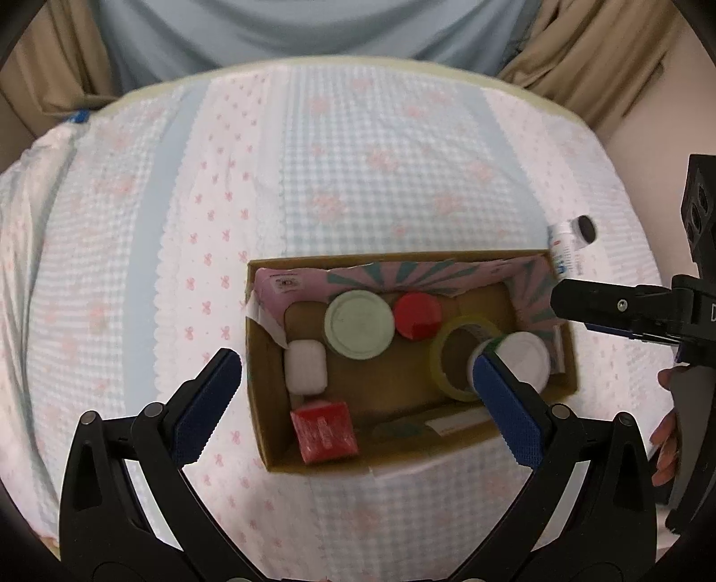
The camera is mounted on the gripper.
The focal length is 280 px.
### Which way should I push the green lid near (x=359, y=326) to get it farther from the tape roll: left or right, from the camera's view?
Left.

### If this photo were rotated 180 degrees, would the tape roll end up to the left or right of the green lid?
Left.

